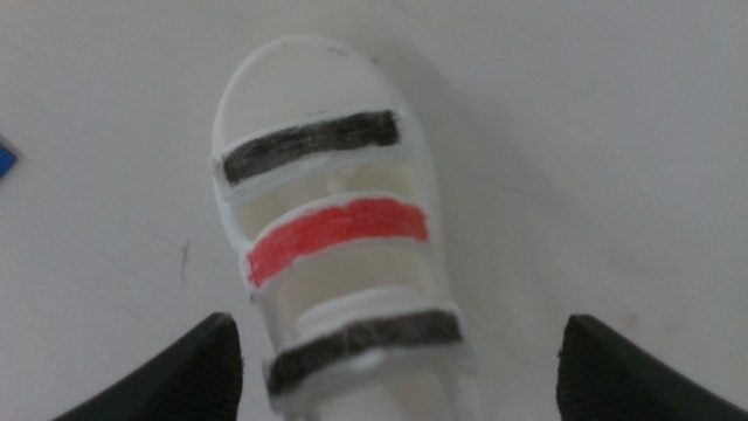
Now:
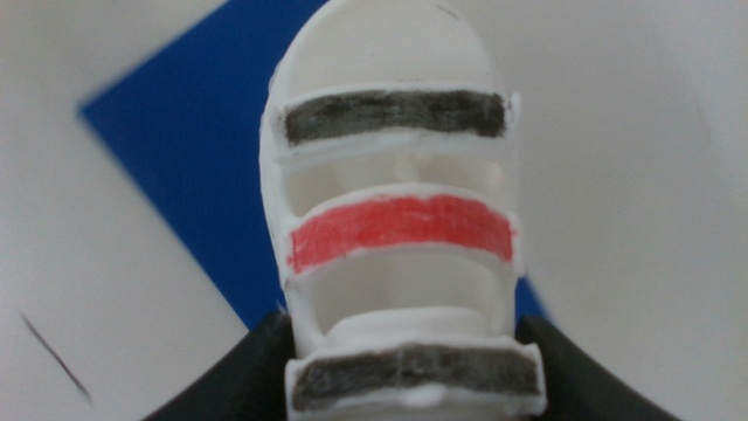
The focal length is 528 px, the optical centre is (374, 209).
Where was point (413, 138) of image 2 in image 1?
moved
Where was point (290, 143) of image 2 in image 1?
moved
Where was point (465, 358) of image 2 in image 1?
on the gripper
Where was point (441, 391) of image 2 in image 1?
moved
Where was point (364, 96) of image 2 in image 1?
moved
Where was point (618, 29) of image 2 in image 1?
out of view
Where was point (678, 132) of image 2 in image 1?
out of view
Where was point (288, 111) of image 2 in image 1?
moved
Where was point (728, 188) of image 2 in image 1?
out of view
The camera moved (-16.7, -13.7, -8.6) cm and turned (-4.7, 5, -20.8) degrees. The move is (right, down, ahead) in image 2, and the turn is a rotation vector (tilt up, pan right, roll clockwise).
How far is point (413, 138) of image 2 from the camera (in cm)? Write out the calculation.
In image 1: it moved, so can't triangulate
Depth by eye ≈ 10.2 cm
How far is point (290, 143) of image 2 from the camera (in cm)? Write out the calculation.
In image 1: it moved, so can't triangulate
Depth by eye ≈ 10.4 cm
